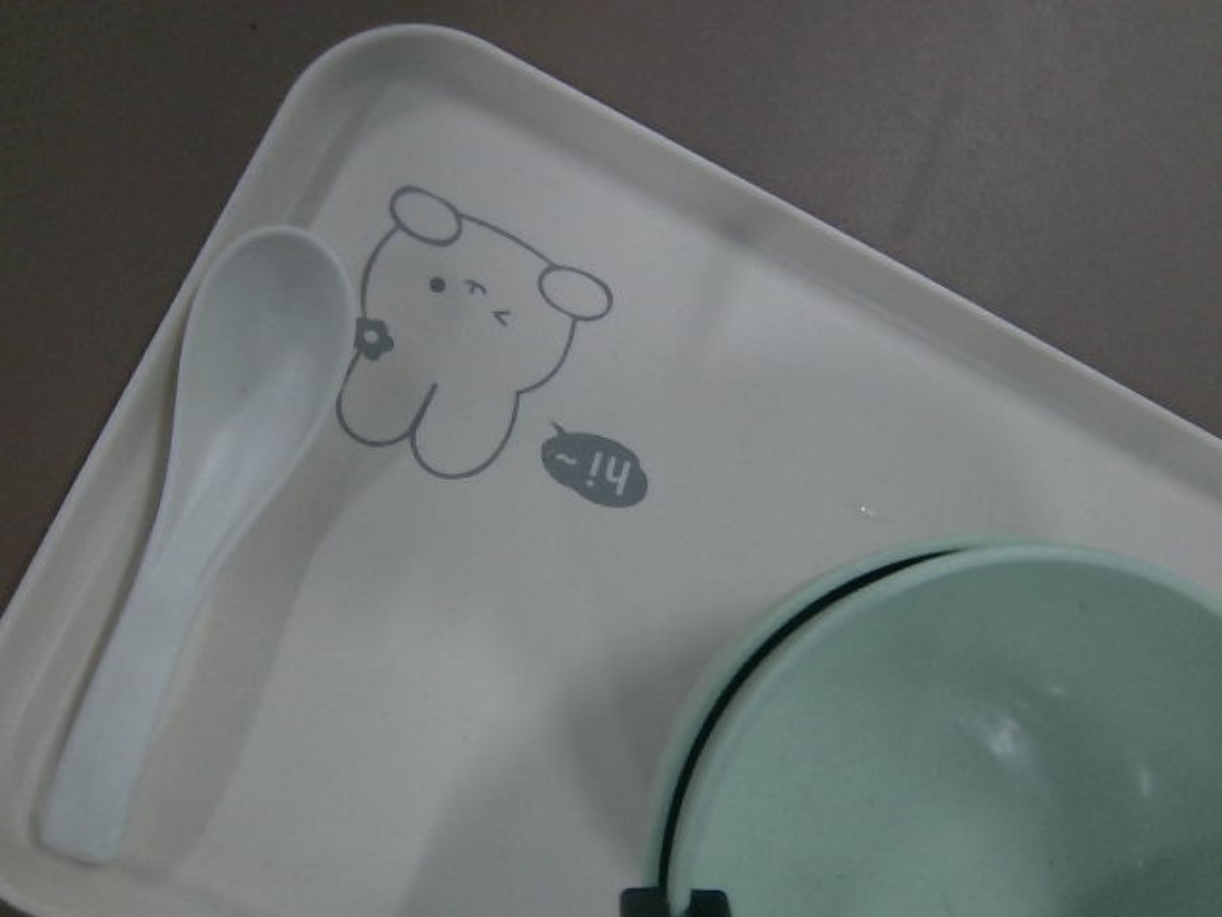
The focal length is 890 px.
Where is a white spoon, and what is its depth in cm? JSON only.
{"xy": [270, 325], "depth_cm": 19.8}
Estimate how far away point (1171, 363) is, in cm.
24.6
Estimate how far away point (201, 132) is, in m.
0.212
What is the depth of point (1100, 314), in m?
0.244
